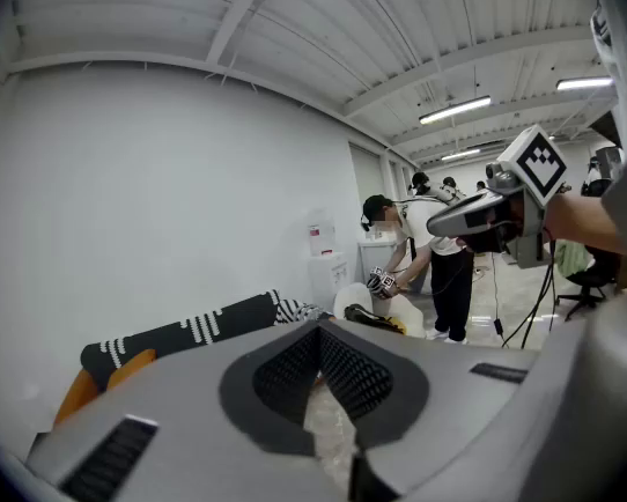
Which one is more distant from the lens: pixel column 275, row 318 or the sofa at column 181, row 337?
pixel column 275, row 318
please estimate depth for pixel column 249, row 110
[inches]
51.7 inches
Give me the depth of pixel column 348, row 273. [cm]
174.5 centimeters
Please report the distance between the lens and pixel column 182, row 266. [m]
1.017 meters
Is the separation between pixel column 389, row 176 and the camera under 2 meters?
no
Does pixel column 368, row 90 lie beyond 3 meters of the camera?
no
